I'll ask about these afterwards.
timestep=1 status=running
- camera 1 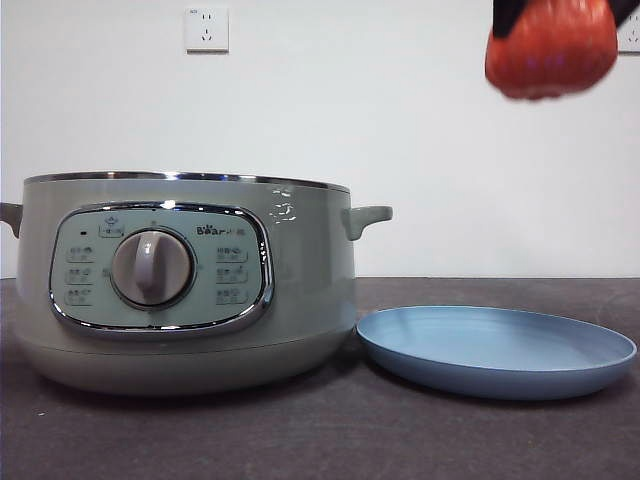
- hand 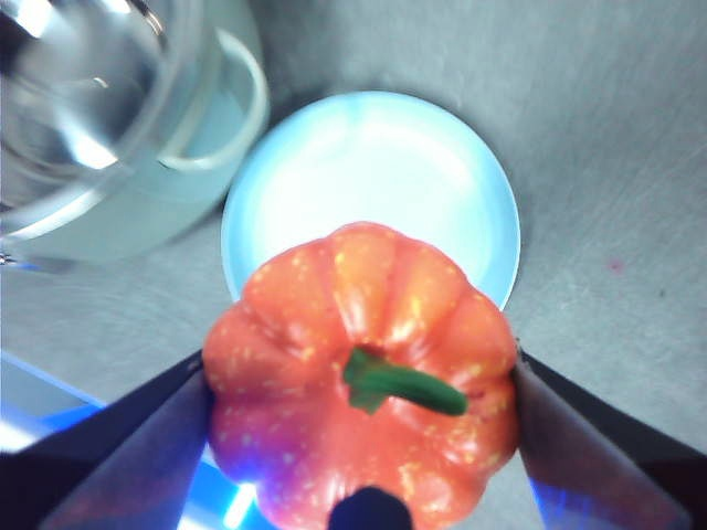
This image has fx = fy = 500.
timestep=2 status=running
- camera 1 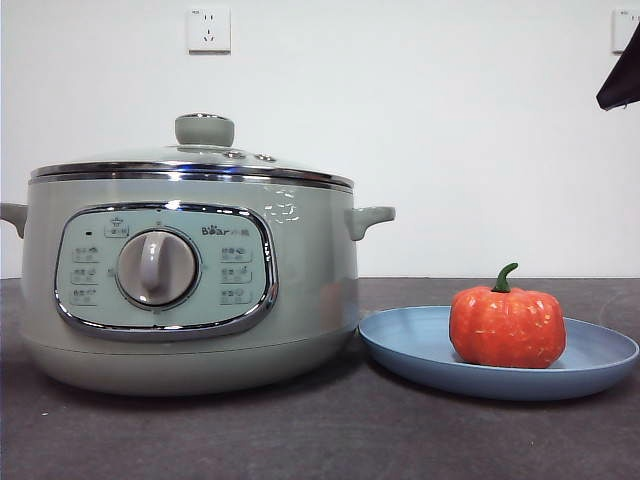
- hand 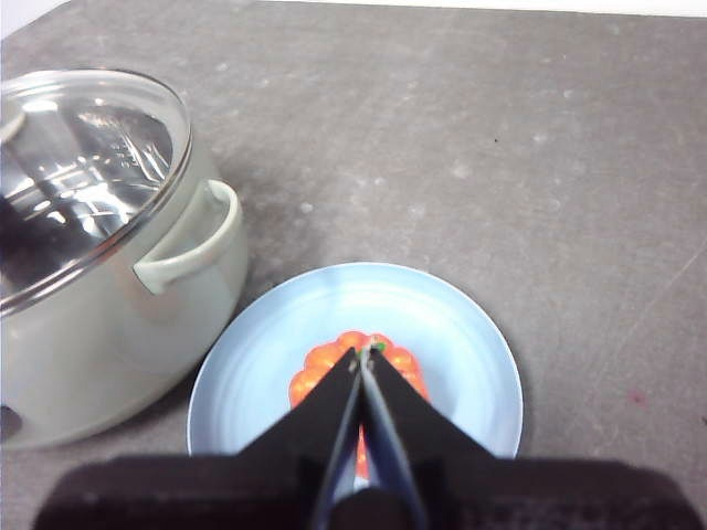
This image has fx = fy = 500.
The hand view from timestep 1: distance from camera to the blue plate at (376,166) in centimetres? 36.1 centimetres
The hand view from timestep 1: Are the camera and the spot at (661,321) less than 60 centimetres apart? Yes
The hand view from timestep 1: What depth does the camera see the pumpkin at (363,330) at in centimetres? 9.9 centimetres
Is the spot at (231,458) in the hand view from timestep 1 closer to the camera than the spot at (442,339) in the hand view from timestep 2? Yes
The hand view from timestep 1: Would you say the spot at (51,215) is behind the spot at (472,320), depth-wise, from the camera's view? Yes
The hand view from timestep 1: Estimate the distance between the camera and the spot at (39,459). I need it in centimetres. 6.7 centimetres
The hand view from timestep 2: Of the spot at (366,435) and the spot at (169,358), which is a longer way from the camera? The spot at (169,358)
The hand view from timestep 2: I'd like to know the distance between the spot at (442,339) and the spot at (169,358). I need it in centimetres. 17.6 centimetres
